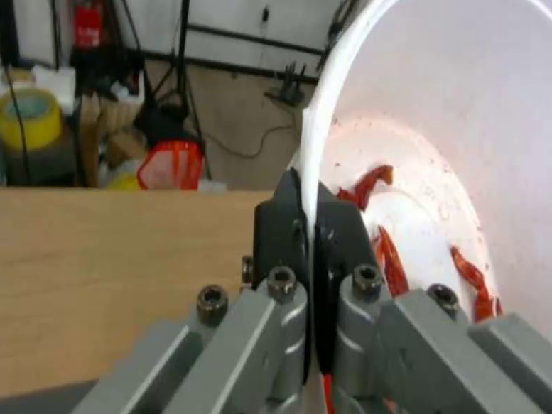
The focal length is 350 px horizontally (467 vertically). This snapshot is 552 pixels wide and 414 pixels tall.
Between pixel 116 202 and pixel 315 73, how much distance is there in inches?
112.53

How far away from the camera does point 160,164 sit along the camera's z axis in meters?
1.386

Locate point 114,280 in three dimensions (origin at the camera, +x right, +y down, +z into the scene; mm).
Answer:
(-225, 76, 475)

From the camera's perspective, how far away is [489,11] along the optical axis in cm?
18.2

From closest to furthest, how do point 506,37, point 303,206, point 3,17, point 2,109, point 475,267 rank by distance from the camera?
point 303,206, point 506,37, point 475,267, point 2,109, point 3,17

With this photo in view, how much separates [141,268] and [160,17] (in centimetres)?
248.5

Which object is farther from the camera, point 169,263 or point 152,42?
point 152,42

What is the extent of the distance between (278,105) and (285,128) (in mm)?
274

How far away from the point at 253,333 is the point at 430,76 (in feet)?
0.595

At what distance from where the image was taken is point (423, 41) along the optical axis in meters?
0.190

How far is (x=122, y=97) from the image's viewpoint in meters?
1.830

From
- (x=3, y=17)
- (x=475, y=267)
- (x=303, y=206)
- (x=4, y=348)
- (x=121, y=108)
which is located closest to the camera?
(x=303, y=206)

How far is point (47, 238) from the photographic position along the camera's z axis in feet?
1.582

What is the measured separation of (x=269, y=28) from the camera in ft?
9.623

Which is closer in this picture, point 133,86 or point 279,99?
point 133,86

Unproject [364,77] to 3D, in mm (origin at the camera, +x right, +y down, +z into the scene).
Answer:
(49, -55, 191)

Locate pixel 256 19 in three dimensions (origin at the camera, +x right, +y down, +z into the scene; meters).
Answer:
(-0.163, -1.187, 2.861)

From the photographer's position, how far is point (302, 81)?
314.7cm

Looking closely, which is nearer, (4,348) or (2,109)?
(4,348)

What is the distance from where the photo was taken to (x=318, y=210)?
12.2cm

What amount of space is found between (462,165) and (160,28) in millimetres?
2798

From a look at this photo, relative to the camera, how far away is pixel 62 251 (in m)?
0.478

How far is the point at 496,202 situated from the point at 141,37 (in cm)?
284.1
